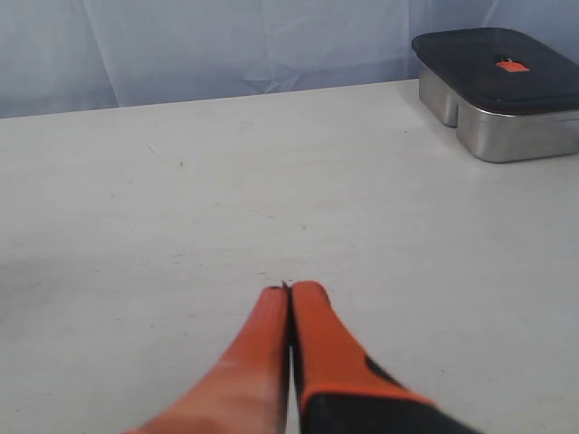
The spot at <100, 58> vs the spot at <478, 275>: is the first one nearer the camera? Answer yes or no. No
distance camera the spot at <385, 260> 14.4in
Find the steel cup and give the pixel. The camera can't see the steel cup from here.
